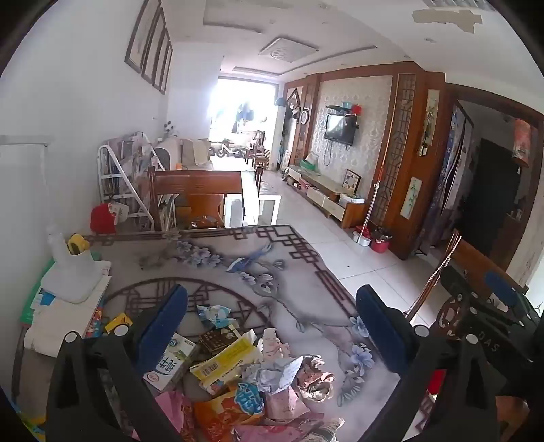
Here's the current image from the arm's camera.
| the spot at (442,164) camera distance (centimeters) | 166 |
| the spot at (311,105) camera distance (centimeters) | 356 |
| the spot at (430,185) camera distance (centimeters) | 177 |
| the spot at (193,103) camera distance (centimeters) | 290 |
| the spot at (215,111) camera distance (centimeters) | 451 |
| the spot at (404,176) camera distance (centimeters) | 200 |
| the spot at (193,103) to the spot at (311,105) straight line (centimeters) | 222 |
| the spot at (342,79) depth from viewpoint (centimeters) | 273 |
